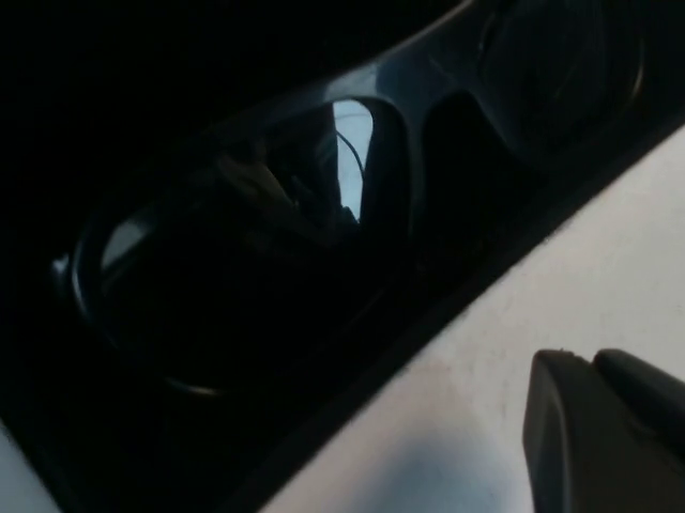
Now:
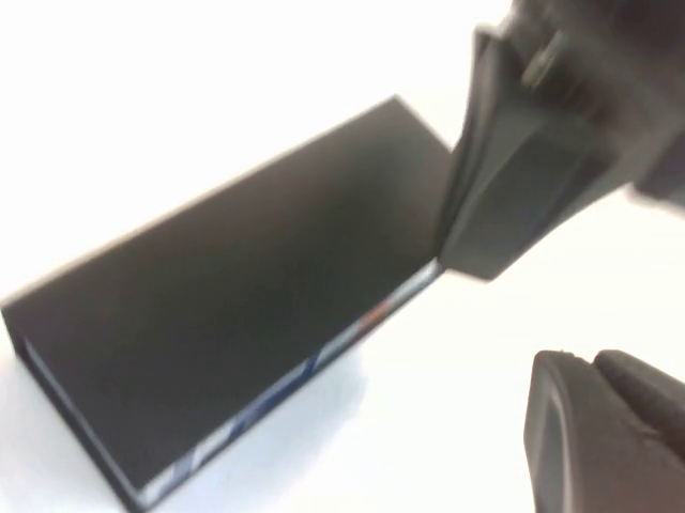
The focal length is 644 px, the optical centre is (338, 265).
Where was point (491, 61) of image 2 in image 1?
out of view
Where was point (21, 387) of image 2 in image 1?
out of view
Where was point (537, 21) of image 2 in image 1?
out of view
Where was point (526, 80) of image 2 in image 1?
out of view
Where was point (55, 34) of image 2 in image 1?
out of view
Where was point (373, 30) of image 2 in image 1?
out of view
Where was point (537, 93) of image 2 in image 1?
out of view
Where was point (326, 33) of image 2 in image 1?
out of view
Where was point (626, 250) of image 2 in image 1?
out of view
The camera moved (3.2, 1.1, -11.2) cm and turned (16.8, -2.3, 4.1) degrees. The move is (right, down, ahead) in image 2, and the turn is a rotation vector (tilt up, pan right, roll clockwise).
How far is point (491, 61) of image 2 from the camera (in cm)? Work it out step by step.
Match in image 1: out of view, so can't triangulate
Estimated depth ≈ 16.9 cm
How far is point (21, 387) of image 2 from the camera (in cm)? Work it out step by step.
Match in image 1: out of view, so can't triangulate
Estimated depth ≈ 21.3 cm
